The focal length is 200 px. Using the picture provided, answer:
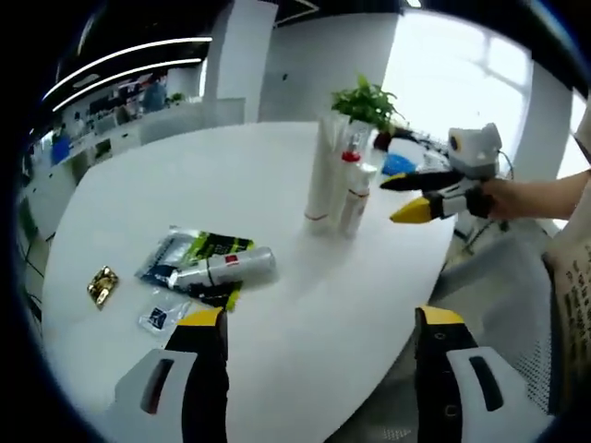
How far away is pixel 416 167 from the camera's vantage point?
1.949ft

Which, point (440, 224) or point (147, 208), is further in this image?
point (440, 224)

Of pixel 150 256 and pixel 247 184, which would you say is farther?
pixel 247 184

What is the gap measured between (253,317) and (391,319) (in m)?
0.167

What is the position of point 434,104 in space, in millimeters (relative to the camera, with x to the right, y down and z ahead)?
(1291, -1326, 1516)

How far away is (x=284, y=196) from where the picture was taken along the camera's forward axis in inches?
15.69

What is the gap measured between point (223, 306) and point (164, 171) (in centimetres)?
46.6

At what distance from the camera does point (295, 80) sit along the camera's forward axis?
2.335 m

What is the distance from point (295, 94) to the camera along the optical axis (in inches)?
96.77

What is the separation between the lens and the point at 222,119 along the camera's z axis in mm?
1483

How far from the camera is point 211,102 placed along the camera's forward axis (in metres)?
1.298

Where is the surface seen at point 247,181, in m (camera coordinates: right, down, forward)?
(-0.157, -0.106, 0.426)

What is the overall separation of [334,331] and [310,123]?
1392 millimetres

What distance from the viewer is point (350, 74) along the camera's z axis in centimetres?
188.8

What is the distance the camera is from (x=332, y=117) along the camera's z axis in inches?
8.39

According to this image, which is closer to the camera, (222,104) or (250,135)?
(250,135)

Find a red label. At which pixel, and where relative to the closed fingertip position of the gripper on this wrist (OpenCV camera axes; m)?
[231,258], offset (-0.095, -0.014, 0.086)

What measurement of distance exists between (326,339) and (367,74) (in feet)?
8.565
